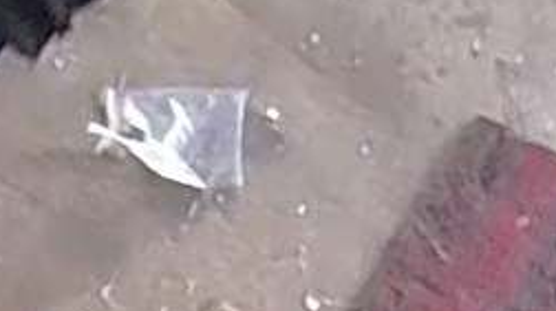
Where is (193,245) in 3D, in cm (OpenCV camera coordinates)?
(-6.8, 7.3, 102.6)

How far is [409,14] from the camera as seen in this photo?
1.107 metres

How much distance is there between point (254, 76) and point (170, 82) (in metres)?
0.072

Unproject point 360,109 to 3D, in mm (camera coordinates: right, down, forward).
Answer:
(70, -39, 1075)

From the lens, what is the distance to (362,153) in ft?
3.463

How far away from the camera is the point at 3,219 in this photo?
105.6 cm

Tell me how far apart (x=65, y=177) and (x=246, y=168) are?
150 millimetres

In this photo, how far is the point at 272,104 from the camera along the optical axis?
1081 mm

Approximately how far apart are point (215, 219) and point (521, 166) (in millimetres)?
255

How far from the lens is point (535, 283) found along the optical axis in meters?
0.974

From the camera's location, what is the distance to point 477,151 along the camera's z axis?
1038mm

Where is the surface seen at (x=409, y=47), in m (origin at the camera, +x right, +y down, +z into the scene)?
(0.113, -0.094, 1.088)

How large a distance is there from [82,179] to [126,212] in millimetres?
51

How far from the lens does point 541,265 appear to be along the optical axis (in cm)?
98.1

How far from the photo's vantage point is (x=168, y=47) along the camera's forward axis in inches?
43.73

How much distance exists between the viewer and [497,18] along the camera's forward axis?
3.596 ft

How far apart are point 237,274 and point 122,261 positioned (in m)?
0.093

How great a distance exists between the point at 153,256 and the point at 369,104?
0.729ft
